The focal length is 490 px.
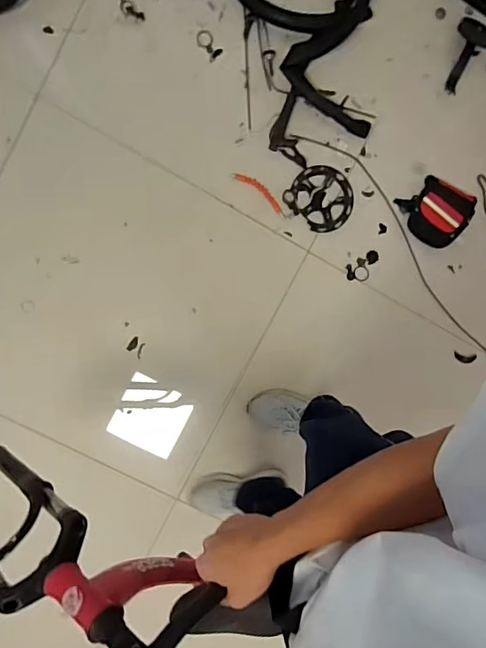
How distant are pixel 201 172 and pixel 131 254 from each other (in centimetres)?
28.5

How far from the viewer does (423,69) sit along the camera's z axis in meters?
1.381

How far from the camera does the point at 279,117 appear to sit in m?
1.369

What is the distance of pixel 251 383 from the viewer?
54.15 inches

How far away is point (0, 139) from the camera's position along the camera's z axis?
55.06 inches

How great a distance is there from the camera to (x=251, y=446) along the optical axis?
52.91 inches

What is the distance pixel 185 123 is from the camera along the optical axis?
1384 millimetres

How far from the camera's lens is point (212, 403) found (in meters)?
1.375

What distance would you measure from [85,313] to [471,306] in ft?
3.572

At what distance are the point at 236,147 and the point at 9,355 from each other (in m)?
0.829

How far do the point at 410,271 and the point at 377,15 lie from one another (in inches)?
26.07

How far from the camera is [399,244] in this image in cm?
139.3

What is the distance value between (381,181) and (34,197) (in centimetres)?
93.1

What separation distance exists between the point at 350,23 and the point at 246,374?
948 millimetres

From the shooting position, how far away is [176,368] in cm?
140.1

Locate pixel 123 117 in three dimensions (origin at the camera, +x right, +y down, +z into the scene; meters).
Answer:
(-0.305, -0.529, 1.394)

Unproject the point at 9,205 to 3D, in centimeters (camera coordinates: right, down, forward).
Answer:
(-60.6, -30.0, 140.0)

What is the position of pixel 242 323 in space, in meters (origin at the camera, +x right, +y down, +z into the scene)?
(0.002, 0.002, 1.393)
